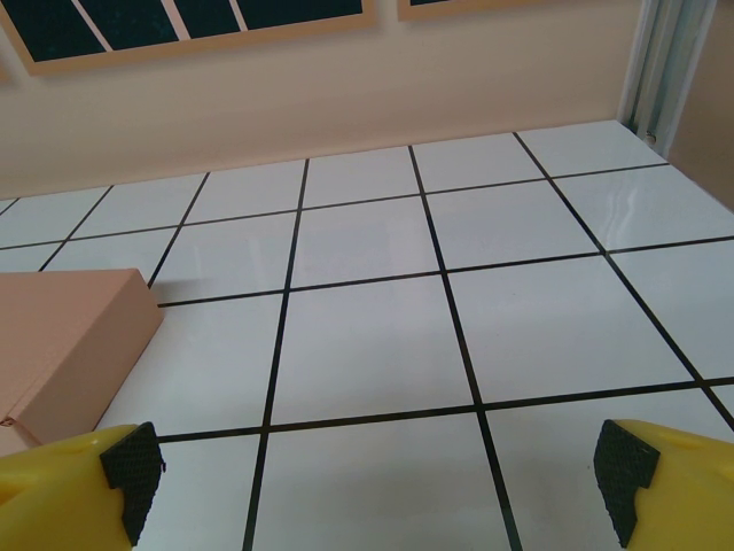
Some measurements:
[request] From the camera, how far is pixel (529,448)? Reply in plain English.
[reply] That's 18.9 centimetres.
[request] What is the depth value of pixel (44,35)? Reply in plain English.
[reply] Looks like 40.4 centimetres.
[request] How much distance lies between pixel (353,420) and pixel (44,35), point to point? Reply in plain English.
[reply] They're about 44.7 centimetres apart.
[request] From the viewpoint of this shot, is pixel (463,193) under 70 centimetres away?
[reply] yes
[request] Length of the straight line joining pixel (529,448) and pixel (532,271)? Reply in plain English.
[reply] I get 11.9 centimetres.
